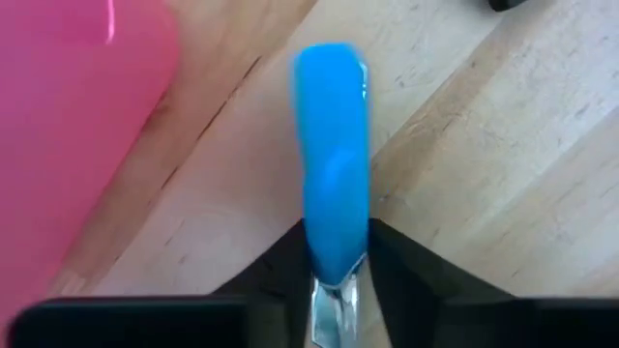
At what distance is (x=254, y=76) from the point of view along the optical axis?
0.311ft

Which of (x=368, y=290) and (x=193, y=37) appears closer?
(x=193, y=37)

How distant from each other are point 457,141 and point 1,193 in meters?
0.156

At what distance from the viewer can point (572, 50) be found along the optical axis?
0.297ft

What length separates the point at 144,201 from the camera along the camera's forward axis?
0.357 ft

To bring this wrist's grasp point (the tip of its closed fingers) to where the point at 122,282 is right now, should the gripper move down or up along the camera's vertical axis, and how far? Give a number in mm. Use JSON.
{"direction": "down", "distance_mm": 22}

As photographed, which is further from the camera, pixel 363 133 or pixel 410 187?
pixel 410 187

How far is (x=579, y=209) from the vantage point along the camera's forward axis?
0.347 ft

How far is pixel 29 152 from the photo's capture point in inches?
4.05

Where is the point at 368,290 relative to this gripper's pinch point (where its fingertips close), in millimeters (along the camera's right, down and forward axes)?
(11, 23, 7)

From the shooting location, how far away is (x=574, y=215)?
10.6cm

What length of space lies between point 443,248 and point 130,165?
4.43 inches

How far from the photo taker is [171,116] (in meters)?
0.099

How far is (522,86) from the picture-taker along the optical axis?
0.094m

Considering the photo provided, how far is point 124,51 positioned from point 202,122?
0.098 ft

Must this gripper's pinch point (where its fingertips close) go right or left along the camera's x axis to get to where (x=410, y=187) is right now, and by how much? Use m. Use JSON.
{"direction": "right", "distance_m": 0.023}

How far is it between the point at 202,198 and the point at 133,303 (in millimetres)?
75

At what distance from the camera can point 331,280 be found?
0.297ft

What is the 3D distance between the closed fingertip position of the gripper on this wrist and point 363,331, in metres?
0.045

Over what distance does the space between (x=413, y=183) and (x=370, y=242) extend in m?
0.025

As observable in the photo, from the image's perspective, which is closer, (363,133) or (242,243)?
(363,133)

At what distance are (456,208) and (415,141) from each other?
0.028 meters

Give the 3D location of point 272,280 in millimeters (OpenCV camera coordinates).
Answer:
(-8, 21, 64)

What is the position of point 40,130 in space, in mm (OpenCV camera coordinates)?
(-88, -15, 101)

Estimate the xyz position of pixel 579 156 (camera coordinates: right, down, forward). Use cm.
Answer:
(8.6, -0.7, 10.0)
